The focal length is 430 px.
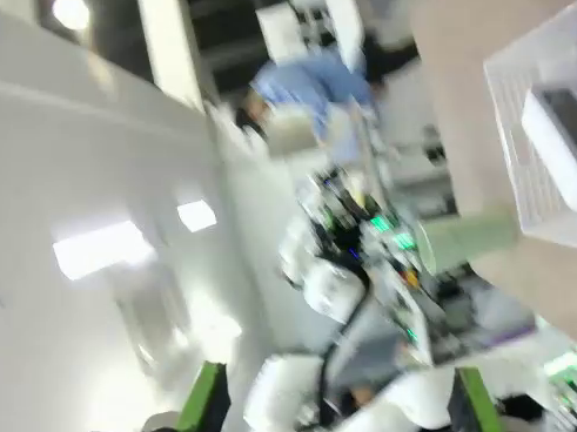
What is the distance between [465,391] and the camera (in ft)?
0.364

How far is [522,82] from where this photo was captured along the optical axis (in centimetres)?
44.4

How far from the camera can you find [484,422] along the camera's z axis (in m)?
0.094

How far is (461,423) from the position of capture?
0.110 m

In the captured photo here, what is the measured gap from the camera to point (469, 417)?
10.3cm

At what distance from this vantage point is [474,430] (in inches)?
3.81
